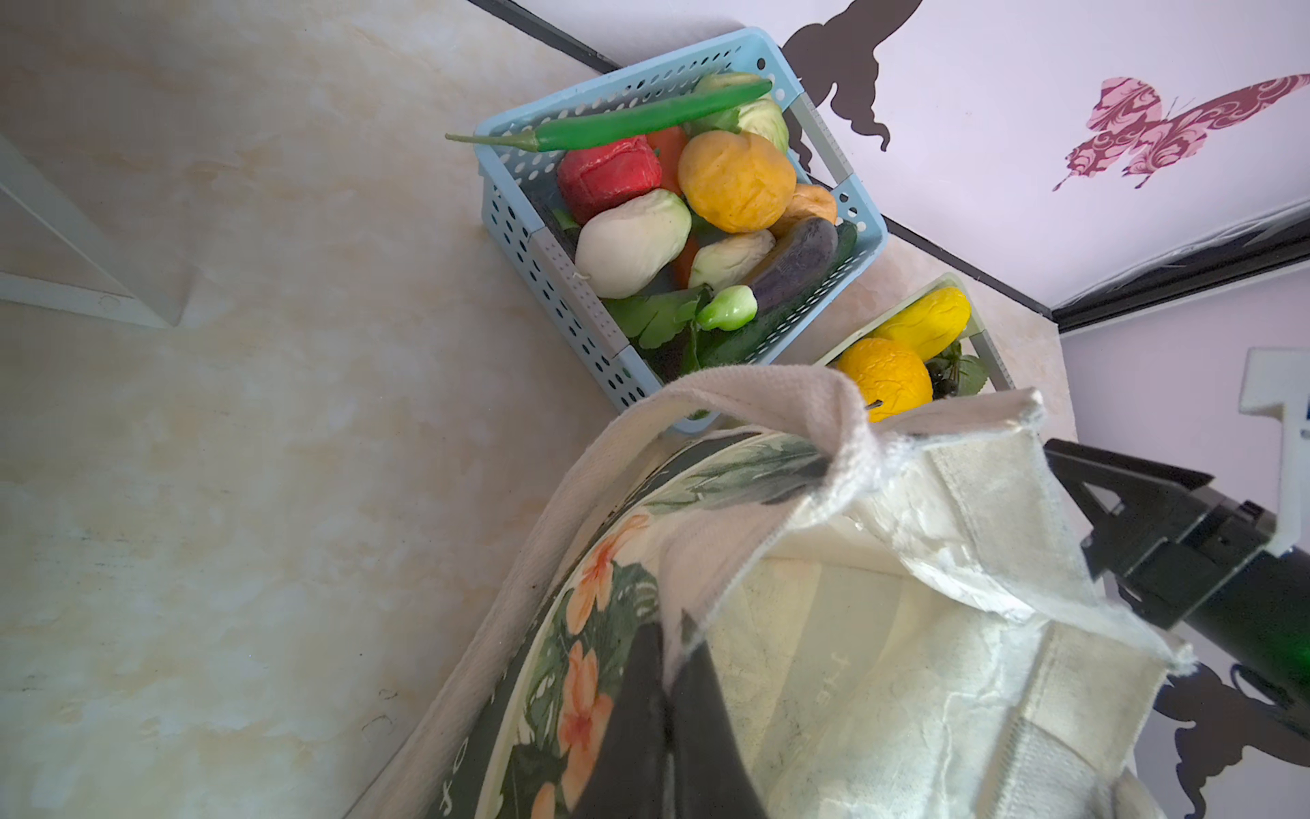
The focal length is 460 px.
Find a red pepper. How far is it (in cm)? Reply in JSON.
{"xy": [607, 175], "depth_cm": 32.0}
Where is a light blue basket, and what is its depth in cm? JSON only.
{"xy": [679, 69], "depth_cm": 34.9}
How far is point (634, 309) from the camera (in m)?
0.30
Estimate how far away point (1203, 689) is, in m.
0.55
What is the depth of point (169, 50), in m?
0.27
